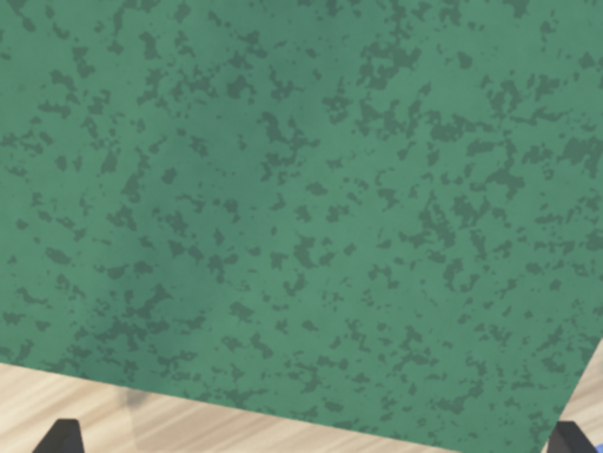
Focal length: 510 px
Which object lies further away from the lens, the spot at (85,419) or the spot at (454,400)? The spot at (85,419).
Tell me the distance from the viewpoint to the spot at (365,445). Roughly 12.2 cm.
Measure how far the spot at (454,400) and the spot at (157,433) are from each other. Roughly 7.0 cm.
